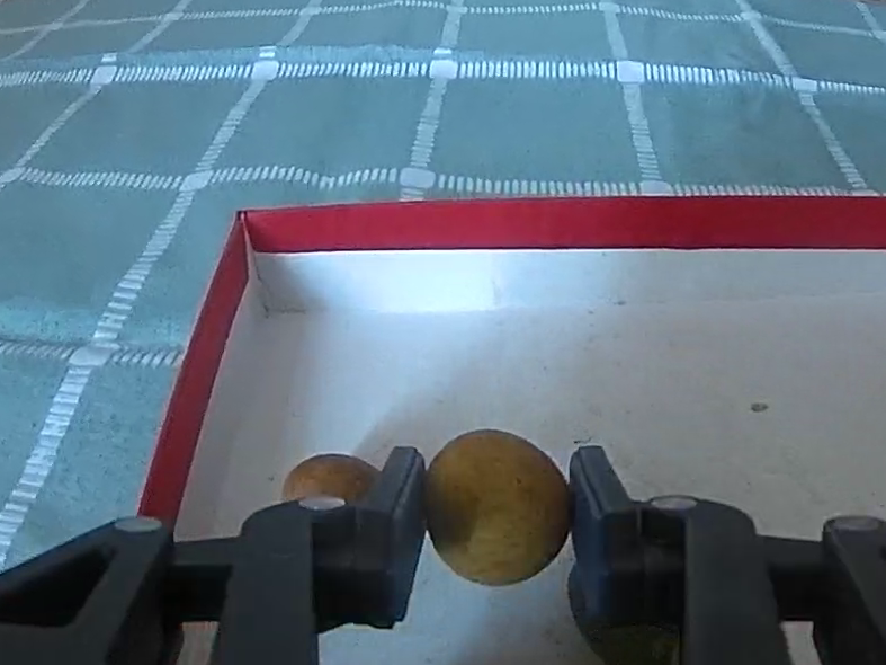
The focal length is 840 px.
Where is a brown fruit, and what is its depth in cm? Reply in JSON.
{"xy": [497, 497], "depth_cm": 13.4}
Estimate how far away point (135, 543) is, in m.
0.087
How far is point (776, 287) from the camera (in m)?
0.244
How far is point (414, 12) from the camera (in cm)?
46.6
